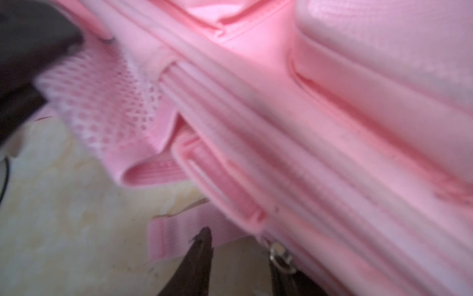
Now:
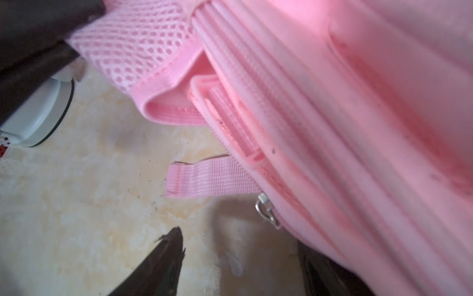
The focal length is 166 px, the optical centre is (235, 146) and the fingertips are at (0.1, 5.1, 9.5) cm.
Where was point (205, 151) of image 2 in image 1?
[193, 193]
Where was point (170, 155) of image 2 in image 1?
[158, 205]
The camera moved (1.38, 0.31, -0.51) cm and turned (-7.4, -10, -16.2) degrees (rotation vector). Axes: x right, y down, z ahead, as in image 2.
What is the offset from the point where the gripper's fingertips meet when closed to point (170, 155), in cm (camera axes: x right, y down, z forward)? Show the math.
Same point in image 1: (158, 205)
Lens distortion: small, but non-square pixels can throw off triangulation
Depth by eye: about 15.1 cm
Right of the camera = (x - centre x) * depth / focal length = (170 - 235) * 15.1 / 166 = -5.9 cm
Down from the camera = (y - centre y) * depth / focal length = (155 - 146) * 15.1 / 166 = 0.8 cm
Offset = (right, down, depth) - fingertips = (-5.9, 0.8, 15.1) - (0.1, 5.1, 9.5) = (-6.0, -4.3, 5.6) cm
If I closed now, would that point be between the fingertips? no
